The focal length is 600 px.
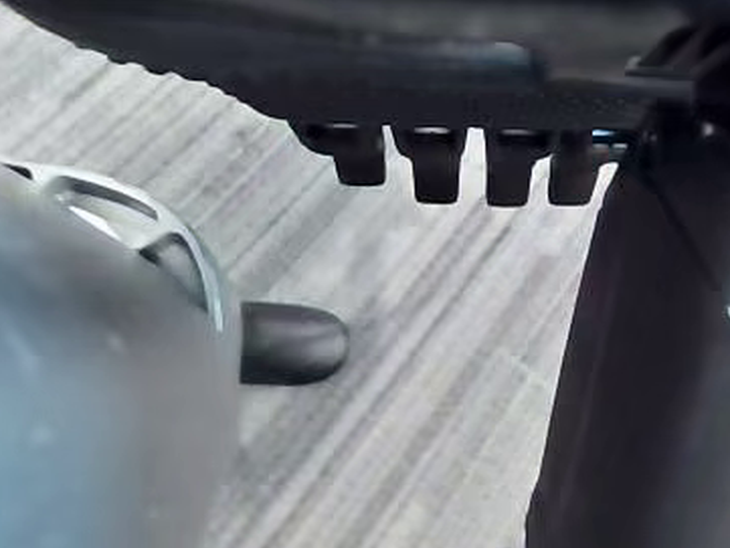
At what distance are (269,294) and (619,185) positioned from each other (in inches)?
20.62

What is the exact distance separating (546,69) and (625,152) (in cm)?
1.9

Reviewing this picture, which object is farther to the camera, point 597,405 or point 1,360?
point 1,360

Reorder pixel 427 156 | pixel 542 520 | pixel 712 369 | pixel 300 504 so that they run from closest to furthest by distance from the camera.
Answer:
pixel 712 369, pixel 542 520, pixel 427 156, pixel 300 504

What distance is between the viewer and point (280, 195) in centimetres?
59.1

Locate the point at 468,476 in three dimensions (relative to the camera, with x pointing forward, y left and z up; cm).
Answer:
(55.2, -9.5, -18.4)

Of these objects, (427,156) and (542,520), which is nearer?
(542,520)

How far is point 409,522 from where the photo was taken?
54.7cm

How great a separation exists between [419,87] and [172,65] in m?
0.03

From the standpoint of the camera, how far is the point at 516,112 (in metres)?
0.07

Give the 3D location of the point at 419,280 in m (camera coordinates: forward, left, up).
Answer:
(0.581, -0.053, -0.007)

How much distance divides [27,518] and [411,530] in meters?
0.45

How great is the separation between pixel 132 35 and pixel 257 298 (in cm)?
51.8

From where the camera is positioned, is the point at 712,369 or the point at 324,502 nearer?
the point at 712,369

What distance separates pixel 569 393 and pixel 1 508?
123 mm

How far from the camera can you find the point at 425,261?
584mm

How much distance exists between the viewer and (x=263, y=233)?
0.59 meters

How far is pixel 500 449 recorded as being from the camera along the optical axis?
55.5cm

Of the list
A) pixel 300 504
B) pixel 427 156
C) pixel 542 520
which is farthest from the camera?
pixel 300 504

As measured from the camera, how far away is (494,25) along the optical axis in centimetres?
5.3

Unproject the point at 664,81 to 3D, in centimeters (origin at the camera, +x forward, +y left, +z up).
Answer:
(5.5, -3.0, 1.9)

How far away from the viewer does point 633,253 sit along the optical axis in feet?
0.20

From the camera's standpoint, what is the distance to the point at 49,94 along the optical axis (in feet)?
1.99
